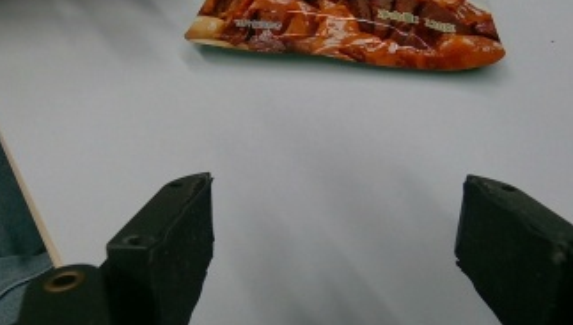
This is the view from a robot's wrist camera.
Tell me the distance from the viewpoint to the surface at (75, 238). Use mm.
160

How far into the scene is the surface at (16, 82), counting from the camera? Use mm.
217

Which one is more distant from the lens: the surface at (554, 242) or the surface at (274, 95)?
surface at (274, 95)

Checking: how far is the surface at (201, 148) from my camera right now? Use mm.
181

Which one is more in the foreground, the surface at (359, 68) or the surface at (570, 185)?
surface at (570, 185)

